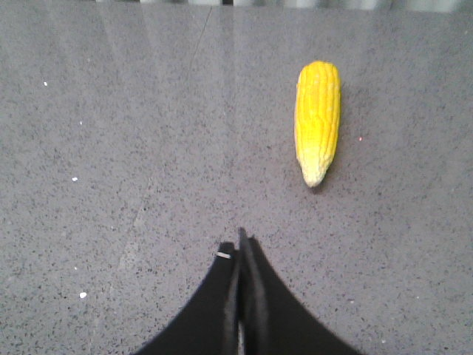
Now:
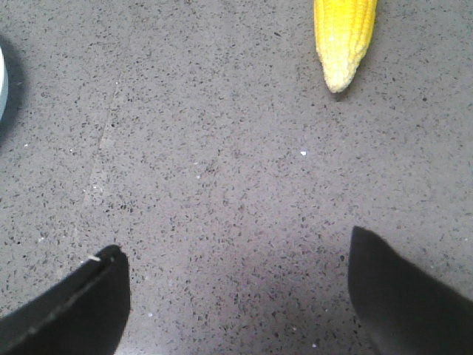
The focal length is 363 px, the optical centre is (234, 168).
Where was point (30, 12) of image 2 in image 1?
[87, 129]
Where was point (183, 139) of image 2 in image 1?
[198, 219]
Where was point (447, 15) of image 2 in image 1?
[392, 136]
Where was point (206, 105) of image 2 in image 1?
[216, 195]
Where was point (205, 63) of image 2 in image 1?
[215, 166]
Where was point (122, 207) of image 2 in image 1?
[149, 270]
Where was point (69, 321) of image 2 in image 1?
on the gripper
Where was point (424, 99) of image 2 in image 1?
[379, 193]
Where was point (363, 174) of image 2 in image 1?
[336, 247]
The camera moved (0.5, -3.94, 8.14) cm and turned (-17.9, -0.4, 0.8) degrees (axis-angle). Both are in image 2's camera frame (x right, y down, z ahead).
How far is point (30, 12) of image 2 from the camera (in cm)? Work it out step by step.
In image 1: (87, 129)
Lens distortion: small
With the camera's turn undone = (87, 129) rotated by (17.9, 0.4, -0.8) degrees = (76, 9)
Shift in x = 76 - 30 = 46 px
Pixels from centre = 76 - 234 = -158 px
Depth = (focal length * move right - pixels from centre * move ahead) / shift = (363 * 0.5 - (-158) * 8.14) / 46 = (181.5 - (-1286.12)) / 46 = 1467.62 / 46 = 31.9 cm
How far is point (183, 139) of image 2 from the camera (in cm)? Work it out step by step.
In image 1: (198, 219)
Lens distortion: small
With the camera's turn undone = (198, 219) rotated by (17.9, 0.4, -0.8) degrees = (200, 105)
Shift in y = 105 - 139 = -34 px
Pixels from centre = 105 - 168 = -63 px
Depth = (focal length * move down - pixels from centre * move ahead) / shift = (363 * (-3.94) - (-63) * 8.14) / (-34) = (-1430.22 - (-512.82)) / (-34) = -917.4 / (-34) = 27.0 cm
